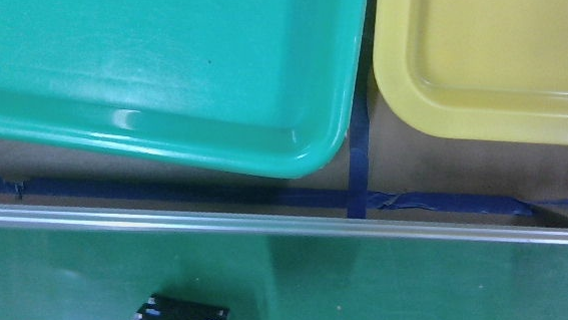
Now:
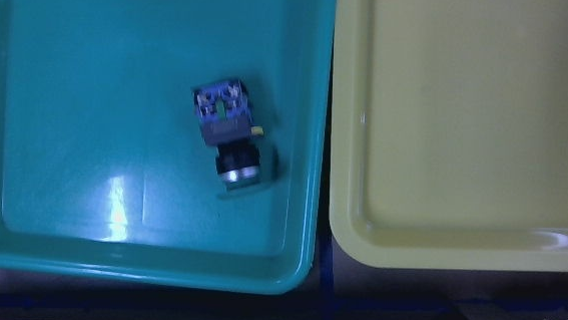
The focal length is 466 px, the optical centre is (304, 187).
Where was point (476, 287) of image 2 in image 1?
[565, 184]
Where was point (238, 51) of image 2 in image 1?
out of view
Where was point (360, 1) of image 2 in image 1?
out of view
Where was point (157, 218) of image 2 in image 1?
[124, 67]
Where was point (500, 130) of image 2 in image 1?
out of view
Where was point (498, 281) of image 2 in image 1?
out of view
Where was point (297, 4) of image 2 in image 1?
out of view
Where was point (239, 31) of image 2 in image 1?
out of view
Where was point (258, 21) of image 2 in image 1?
out of view
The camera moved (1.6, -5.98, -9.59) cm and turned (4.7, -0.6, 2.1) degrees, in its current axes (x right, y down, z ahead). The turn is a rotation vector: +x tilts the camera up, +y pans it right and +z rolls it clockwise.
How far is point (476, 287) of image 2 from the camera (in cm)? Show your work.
Same point in image 1: (565, 184)
Lens distortion: small
Corrected for the turn = (565, 184) rotated by (-4.7, 0.6, -2.1) degrees = (572, 213)
Parallax in x = 572 - 476 = 96 px
Pixels from centre = 572 - 304 = 268 px
Depth = (focal length × move right - pixels from centre × move ahead) / parallax = (466 × 1.6 - 268 × (-9.59)) / 96 = (745.6 - (-2570.12)) / 96 = 3315.72 / 96 = 34.5 cm
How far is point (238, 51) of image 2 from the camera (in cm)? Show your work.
Same point in image 1: out of view, so can't triangulate
Depth by eye ≈ 32.3 cm
